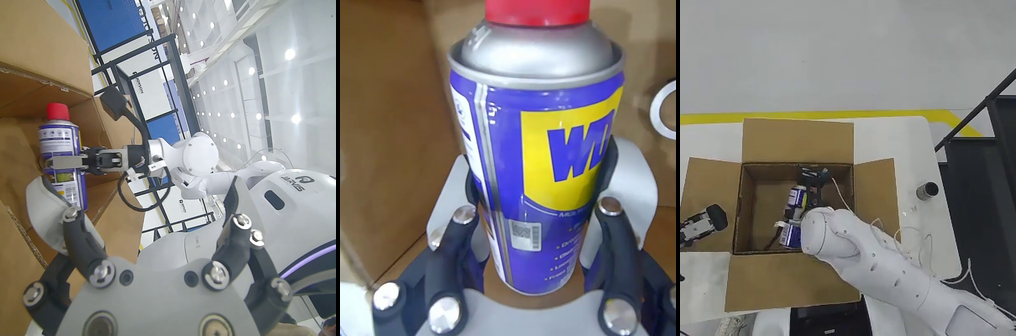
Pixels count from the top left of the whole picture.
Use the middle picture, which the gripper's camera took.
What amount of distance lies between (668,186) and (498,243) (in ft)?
0.584

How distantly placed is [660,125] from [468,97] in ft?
0.551

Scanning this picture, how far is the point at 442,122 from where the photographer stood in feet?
0.875

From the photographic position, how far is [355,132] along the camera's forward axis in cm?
18.7

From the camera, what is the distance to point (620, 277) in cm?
6.1

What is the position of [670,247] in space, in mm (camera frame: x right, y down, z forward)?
(140, 71, 183)

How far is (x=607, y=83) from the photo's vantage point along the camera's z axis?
0.065 m

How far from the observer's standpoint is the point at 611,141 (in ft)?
0.319

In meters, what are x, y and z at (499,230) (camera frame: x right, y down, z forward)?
(-0.005, 0.029, 0.111)

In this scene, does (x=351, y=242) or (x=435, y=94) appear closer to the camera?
(x=351, y=242)

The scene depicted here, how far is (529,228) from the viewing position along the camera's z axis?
0.101 meters

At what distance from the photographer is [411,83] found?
22.6 cm

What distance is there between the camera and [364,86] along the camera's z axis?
0.189m

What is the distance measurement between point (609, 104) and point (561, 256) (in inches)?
3.43

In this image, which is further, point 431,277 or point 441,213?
point 441,213

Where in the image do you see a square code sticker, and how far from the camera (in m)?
[526,234], 0.105 m

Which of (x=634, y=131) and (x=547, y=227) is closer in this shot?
(x=547, y=227)
